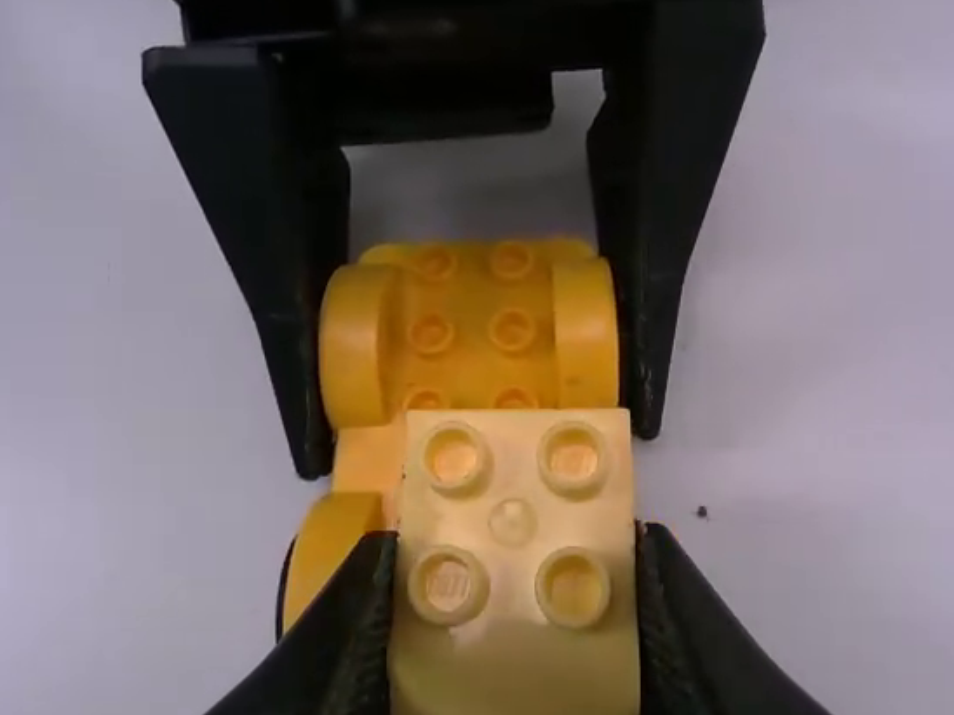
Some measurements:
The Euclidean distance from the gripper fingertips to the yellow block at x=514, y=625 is 9 mm.
